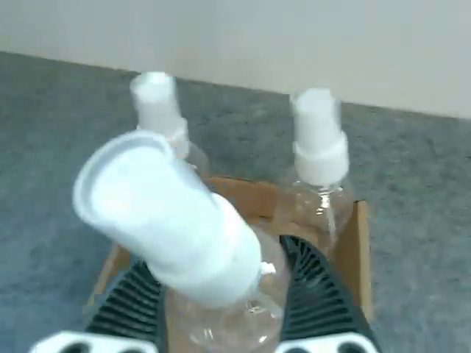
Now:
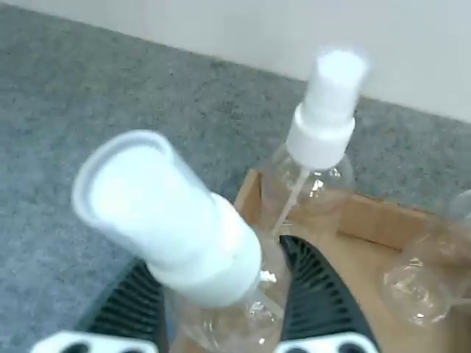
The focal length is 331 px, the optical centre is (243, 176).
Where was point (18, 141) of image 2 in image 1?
out of view
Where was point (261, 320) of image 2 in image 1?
moved
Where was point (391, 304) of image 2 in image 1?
hidden
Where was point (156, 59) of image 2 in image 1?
[64, 79]
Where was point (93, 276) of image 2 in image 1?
[19, 287]
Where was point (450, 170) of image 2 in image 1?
hidden
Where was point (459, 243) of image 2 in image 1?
hidden
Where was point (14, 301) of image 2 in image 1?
out of view
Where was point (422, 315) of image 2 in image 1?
hidden
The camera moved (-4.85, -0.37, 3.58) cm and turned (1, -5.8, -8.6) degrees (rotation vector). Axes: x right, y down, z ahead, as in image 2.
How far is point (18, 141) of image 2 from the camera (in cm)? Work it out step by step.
Match in image 1: out of view, so can't triangulate
Estimated depth ≈ 27.7 cm
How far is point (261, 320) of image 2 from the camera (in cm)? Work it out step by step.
Match in image 1: it moved, so can't triangulate
Estimated depth ≈ 10.4 cm
